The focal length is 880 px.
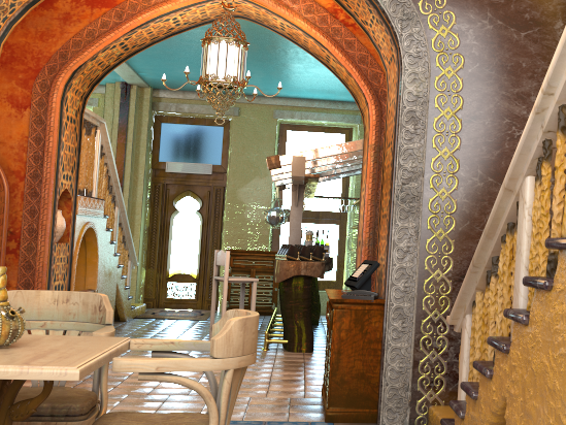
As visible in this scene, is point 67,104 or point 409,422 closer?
point 409,422

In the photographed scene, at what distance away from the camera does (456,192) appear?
732 centimetres

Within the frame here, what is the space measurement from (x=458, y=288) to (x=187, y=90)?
12.0 metres

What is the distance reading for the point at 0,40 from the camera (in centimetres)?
851

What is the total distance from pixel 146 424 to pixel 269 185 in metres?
14.4

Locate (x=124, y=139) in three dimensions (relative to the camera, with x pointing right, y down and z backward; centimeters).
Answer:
(-303, -141, -1785)

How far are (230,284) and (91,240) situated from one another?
5.21 meters

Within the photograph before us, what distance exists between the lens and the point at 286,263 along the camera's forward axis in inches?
464

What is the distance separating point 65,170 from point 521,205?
744 cm

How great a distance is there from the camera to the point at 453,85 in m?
7.35

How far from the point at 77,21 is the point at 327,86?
22.2 feet

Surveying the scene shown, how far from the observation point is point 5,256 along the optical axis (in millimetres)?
10610

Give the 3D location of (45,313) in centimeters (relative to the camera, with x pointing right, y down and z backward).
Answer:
(-126, 55, -511)

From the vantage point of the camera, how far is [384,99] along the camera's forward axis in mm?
10548

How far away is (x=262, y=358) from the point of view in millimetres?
11309

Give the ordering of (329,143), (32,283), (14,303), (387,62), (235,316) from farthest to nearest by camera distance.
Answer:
(329,143)
(32,283)
(387,62)
(14,303)
(235,316)

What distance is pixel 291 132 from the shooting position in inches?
728

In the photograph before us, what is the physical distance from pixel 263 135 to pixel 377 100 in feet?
26.3

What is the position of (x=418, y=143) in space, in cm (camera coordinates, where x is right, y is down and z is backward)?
(112, -57, -723)

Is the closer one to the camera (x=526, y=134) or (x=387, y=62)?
(x=526, y=134)

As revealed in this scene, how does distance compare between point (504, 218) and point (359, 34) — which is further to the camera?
point (359, 34)

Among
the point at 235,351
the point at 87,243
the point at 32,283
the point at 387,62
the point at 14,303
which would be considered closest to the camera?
the point at 235,351

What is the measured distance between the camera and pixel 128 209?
17.9m
